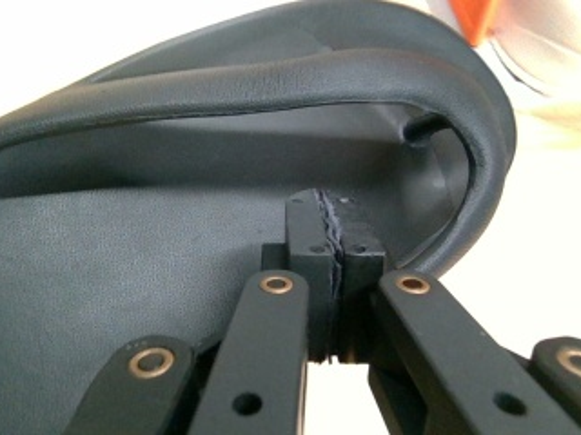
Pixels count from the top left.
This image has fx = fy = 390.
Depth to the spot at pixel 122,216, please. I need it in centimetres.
12.8
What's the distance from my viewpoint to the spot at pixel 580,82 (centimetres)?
18.7
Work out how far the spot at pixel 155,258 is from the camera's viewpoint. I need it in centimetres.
13.1
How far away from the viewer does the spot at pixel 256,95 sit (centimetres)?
9.6
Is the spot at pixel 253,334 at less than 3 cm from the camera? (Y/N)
N
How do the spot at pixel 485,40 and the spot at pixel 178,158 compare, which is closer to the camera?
spot at pixel 178,158
